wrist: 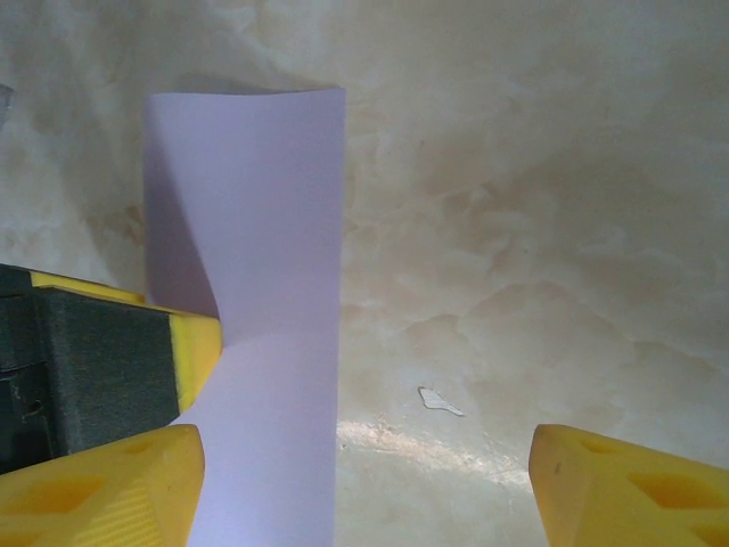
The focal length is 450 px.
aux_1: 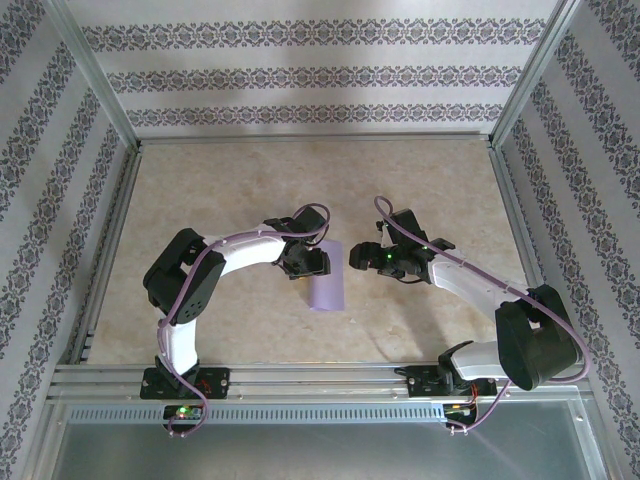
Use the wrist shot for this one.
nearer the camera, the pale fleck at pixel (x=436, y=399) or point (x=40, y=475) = point (x=40, y=475)
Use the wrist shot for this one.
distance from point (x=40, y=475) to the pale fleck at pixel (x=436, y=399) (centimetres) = 11
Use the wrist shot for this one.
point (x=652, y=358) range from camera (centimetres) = 12
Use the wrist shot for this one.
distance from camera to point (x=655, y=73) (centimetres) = 12
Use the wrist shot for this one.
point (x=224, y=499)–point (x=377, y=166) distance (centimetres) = 17
